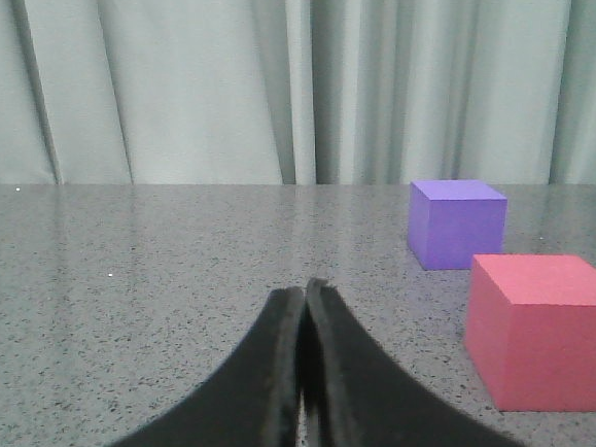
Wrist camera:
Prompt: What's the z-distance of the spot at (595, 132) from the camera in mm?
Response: 648 mm

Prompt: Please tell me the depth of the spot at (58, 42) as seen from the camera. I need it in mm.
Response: 599 mm

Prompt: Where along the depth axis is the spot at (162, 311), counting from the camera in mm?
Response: 349 mm

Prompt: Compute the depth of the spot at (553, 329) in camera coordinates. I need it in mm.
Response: 239 mm

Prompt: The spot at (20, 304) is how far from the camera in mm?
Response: 362 mm

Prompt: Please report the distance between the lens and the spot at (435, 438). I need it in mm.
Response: 62 mm

